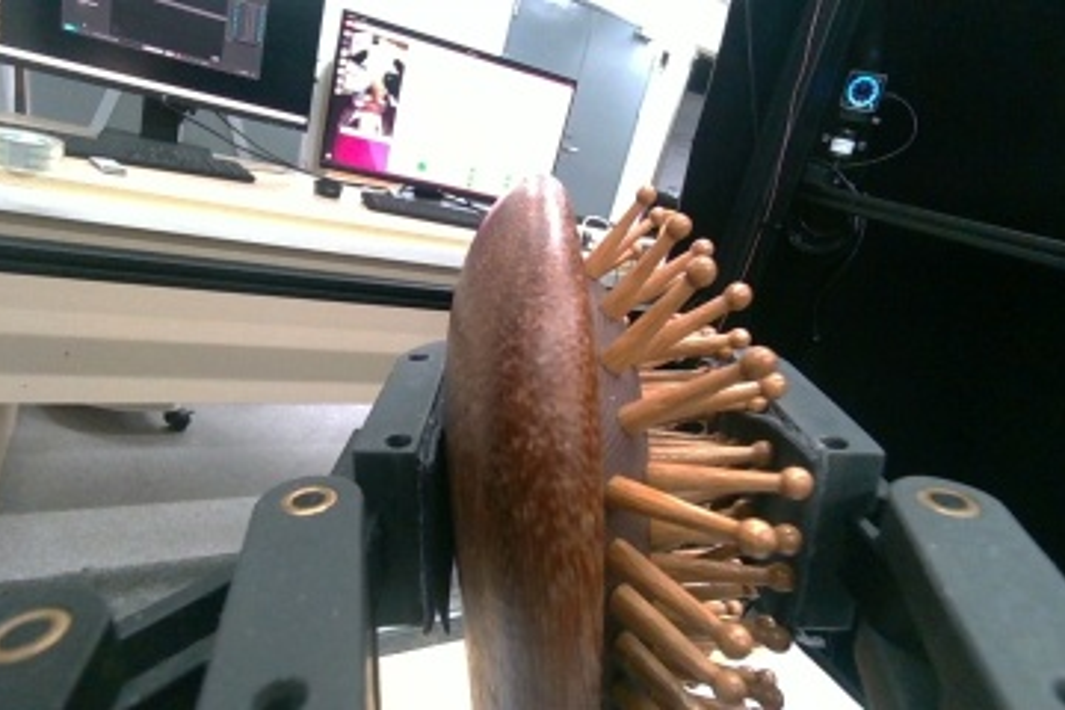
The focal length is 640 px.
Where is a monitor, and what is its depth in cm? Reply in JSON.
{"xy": [445, 113], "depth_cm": 159.3}
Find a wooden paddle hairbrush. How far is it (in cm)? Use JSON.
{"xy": [619, 551], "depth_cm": 8.4}
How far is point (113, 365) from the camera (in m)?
1.193
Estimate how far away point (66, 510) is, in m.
1.352
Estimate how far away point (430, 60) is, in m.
1.529
